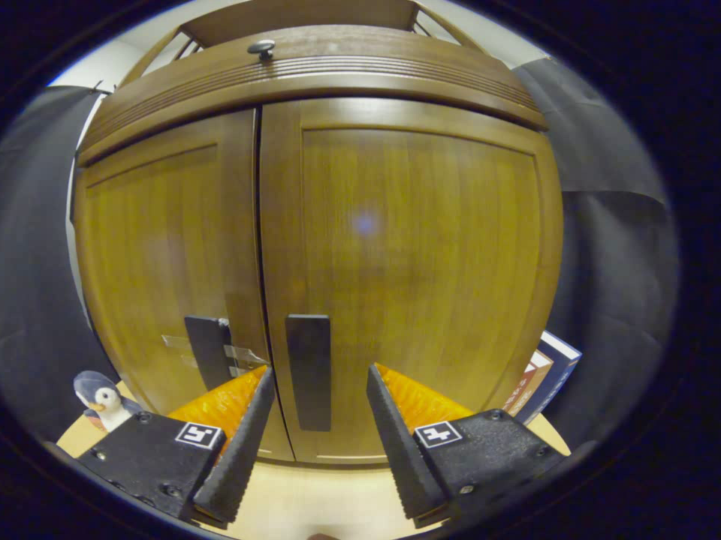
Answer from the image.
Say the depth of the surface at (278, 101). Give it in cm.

14cm from the camera.

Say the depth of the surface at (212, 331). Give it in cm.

14cm from the camera.

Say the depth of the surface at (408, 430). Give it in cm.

8cm from the camera.

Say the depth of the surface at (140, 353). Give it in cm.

18cm from the camera.

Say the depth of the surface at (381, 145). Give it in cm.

15cm from the camera.

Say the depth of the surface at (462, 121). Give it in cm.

15cm from the camera.

